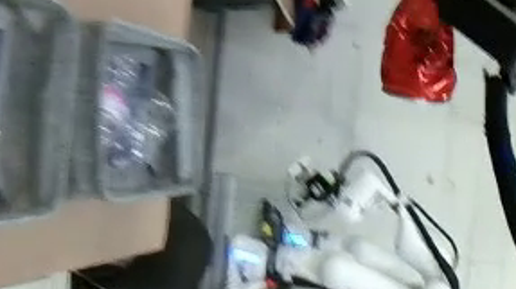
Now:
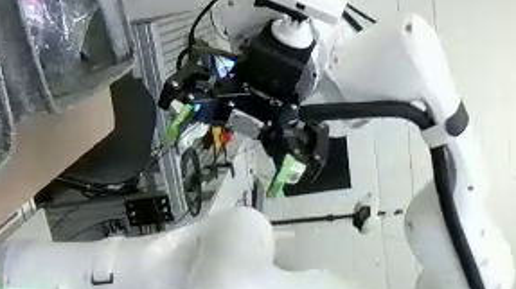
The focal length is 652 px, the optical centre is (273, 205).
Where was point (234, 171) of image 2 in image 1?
out of view
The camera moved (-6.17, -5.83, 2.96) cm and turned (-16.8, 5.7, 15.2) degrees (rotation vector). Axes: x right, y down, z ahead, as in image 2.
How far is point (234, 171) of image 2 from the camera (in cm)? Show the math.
In image 1: out of view, so can't triangulate
Depth by eye ≈ 268.5 cm
